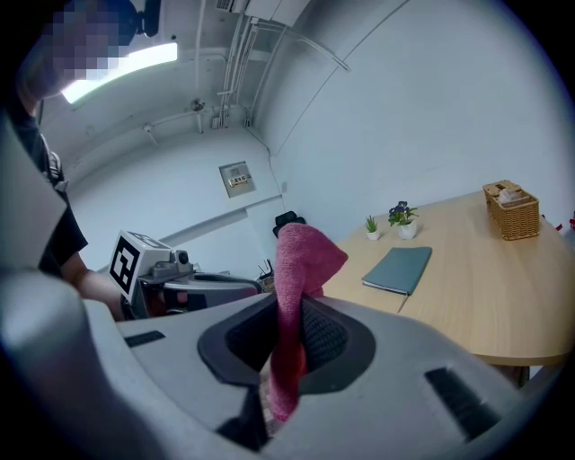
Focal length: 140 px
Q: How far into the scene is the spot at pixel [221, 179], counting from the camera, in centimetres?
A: 204.4 centimetres.
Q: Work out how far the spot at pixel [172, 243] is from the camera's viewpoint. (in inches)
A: 65.9 inches.
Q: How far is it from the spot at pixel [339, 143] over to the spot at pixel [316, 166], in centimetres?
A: 44.2 centimetres.
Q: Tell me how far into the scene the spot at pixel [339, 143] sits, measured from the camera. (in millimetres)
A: 1199 millimetres.
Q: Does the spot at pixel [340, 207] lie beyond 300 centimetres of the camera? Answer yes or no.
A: No.
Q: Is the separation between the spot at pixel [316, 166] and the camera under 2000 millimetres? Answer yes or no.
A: Yes.
